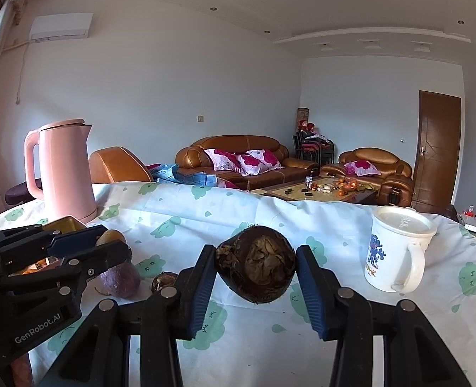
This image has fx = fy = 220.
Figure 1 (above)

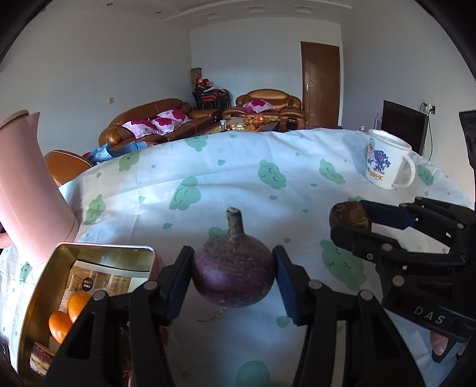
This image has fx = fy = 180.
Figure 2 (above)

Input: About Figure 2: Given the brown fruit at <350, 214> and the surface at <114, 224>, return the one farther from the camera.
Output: The surface at <114, 224>.
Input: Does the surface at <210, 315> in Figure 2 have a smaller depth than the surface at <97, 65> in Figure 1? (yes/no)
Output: Yes.
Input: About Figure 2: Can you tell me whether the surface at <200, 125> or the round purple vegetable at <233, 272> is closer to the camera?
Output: The round purple vegetable at <233, 272>.
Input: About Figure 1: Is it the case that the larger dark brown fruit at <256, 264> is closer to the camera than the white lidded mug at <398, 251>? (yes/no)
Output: Yes.
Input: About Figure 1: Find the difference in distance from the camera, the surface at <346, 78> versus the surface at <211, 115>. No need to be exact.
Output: Around 0.5 metres.
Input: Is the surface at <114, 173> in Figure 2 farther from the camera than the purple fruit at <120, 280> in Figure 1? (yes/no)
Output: Yes.
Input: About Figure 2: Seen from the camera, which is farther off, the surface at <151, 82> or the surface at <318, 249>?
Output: The surface at <151, 82>.
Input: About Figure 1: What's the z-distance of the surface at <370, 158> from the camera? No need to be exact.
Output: Around 3.1 metres.
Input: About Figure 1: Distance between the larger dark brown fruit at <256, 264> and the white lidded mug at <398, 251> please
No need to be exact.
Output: Around 0.2 metres.
